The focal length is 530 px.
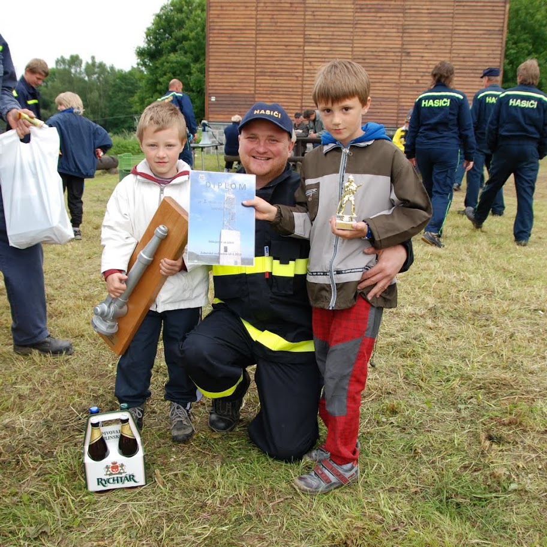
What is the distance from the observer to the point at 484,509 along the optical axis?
7.11 ft

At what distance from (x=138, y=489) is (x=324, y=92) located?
1812 mm

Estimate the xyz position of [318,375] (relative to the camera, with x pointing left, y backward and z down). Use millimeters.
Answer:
(-217, -2586, 494)

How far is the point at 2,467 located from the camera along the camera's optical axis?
2.39m

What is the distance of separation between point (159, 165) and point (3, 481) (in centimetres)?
155

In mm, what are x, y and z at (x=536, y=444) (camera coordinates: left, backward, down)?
(-1275, -2578, 827)

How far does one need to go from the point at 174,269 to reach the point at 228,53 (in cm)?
2035

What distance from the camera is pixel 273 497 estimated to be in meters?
2.23

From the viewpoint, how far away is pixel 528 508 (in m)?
2.16

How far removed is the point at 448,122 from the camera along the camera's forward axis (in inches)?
250

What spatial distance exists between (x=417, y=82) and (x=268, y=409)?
2056 cm

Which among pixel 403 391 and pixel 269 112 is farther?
pixel 403 391

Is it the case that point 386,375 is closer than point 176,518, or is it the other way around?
point 176,518

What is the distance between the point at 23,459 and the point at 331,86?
2.12 metres

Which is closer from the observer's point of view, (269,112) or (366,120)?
(269,112)

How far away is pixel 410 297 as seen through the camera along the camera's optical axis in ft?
15.2

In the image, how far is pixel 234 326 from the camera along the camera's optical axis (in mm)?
2623

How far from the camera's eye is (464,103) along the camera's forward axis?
6340 mm

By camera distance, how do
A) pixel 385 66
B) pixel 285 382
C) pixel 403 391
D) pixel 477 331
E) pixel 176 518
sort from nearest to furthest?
pixel 176 518 → pixel 285 382 → pixel 403 391 → pixel 477 331 → pixel 385 66

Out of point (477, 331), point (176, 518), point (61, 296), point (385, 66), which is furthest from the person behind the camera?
point (385, 66)

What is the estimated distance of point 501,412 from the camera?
9.38ft

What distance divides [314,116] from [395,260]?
11.0 meters

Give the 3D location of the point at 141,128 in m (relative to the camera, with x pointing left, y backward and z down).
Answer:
(0.62, -2.49, -0.68)
